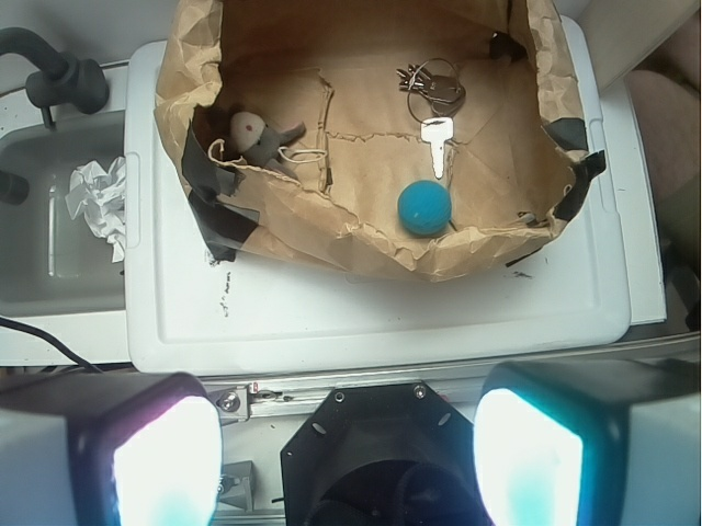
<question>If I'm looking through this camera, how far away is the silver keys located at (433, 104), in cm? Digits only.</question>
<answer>30.0</answer>
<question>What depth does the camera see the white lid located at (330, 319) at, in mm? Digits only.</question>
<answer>290</answer>
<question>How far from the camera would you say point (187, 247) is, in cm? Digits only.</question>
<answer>30.0</answer>
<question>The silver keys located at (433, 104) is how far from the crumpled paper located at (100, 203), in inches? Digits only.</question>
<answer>12.2</answer>
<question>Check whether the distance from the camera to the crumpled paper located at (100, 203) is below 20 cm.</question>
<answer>No.</answer>
